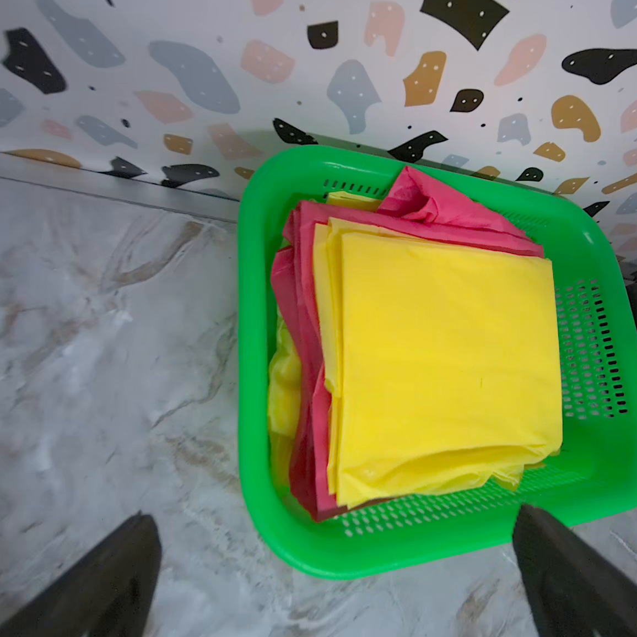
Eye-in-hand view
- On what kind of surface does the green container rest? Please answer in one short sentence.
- The green container rests on a marble-patterned surface.
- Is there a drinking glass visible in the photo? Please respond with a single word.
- No
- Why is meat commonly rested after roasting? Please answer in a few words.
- To help it retain its juices
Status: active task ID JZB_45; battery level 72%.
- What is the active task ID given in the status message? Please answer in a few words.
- JZB_45
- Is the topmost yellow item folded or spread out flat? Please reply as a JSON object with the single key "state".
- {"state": "folded"}
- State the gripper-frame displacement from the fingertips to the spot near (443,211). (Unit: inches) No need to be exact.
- 3 inches right; 1 inch up; 9 inches forward
